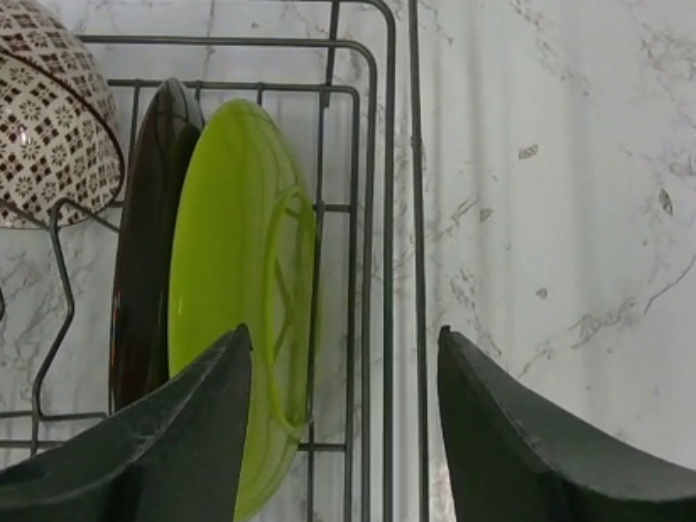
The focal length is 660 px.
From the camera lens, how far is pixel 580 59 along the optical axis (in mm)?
346

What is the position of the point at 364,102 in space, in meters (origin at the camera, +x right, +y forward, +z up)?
(0.008, 0.341, 0.082)

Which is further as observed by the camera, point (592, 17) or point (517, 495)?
point (592, 17)

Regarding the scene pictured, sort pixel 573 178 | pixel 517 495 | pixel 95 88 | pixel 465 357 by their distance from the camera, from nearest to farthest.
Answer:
pixel 517 495, pixel 465 357, pixel 95 88, pixel 573 178

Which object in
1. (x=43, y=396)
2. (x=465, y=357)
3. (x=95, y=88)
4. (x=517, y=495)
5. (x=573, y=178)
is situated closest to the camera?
(x=517, y=495)

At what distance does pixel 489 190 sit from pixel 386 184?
0.170ft

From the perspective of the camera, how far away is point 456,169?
334 millimetres

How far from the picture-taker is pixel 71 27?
348 millimetres

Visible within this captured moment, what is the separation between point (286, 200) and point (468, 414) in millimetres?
136

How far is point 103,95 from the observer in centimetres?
24.5

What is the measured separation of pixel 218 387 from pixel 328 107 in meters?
0.248

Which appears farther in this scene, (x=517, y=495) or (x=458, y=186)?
(x=458, y=186)

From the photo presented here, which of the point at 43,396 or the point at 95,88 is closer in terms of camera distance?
the point at 95,88

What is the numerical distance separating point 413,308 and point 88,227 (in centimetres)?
16.5

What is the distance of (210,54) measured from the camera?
13.62 inches

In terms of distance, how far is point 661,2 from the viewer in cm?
35.3

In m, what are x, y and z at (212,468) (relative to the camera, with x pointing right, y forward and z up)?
(-0.022, 0.107, -0.034)

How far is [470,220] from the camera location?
329 millimetres

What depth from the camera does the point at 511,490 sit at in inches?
3.29

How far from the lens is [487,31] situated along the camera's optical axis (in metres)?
0.349

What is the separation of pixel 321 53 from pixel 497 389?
27.5 centimetres

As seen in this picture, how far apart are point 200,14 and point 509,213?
7.63 inches

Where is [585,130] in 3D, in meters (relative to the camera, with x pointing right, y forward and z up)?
(0.122, 0.338, 0.067)
